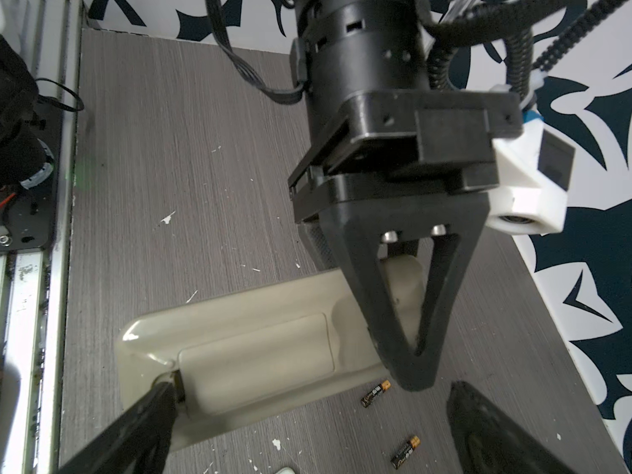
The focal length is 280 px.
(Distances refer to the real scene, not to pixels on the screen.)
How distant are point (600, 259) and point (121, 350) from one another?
2.161 ft

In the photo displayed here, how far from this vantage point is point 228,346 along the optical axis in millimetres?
104

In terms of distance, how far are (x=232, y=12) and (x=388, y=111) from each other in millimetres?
622

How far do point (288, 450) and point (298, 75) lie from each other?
0.342 metres

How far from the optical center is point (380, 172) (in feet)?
0.331

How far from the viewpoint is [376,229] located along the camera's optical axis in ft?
0.332

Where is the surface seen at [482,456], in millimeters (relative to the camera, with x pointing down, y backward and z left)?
(57, -79, -46)

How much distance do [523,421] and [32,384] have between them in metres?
0.603

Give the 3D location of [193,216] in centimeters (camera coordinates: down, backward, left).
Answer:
(-2.5, -37.8, 16.4)

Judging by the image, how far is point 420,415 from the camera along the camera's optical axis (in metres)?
0.371

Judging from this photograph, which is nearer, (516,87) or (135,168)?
(516,87)

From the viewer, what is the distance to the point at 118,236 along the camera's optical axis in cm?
34.0

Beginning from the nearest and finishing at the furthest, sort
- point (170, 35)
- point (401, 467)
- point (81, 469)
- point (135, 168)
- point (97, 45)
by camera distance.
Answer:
point (81, 469) < point (401, 467) < point (135, 168) < point (97, 45) < point (170, 35)

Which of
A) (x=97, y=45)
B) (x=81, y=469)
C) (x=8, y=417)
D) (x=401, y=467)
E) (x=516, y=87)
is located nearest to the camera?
(x=81, y=469)

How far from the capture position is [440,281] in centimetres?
11.9

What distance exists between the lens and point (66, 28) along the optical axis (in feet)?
1.426

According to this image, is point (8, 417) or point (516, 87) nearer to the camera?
point (516, 87)

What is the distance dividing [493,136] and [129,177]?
41.5 centimetres

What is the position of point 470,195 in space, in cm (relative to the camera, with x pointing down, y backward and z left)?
(-1.5, -11.0, -6.0)

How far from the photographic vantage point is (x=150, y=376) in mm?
99

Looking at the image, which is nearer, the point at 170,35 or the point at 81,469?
the point at 81,469

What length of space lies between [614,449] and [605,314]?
0.192 m

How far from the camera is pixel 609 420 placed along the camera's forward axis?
482 millimetres
